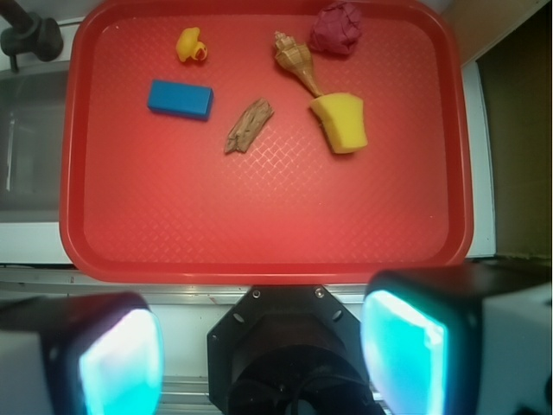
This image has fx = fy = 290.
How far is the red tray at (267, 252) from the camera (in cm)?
29.4
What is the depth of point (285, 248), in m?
0.280
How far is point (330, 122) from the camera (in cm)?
26.4
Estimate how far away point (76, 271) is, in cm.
28.3
